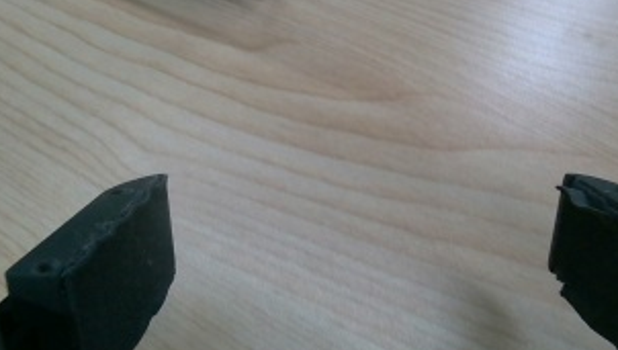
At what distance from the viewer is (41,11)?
17.7cm

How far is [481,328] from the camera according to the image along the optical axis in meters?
0.11

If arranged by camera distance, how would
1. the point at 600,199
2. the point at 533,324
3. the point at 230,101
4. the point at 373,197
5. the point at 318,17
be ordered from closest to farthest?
the point at 600,199
the point at 533,324
the point at 373,197
the point at 230,101
the point at 318,17

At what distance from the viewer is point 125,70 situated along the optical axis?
0.520 feet

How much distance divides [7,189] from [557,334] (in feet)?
0.51

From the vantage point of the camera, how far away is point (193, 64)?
0.16 metres

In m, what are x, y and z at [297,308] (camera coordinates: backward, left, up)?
(-0.112, 0.003, -0.033)

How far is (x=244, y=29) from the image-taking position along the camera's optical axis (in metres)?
0.17

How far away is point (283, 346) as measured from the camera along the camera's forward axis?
10.7 centimetres

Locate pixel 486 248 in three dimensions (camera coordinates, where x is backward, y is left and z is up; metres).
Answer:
(-0.121, -0.049, -0.020)

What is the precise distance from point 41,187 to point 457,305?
12.1cm

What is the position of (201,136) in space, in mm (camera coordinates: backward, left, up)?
(-143, 34, 12)

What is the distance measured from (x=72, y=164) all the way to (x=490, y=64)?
145 millimetres

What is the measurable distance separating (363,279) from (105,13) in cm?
14.4

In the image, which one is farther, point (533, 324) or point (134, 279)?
point (533, 324)

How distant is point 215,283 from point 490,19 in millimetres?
145

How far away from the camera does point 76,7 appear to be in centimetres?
17.8

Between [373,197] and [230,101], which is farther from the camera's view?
[230,101]

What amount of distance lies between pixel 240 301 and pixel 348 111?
2.78 inches

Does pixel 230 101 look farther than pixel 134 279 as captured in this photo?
Yes

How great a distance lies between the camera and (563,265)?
8.5cm

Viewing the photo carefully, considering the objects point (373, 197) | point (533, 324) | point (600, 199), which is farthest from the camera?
point (373, 197)

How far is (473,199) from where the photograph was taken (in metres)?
0.13
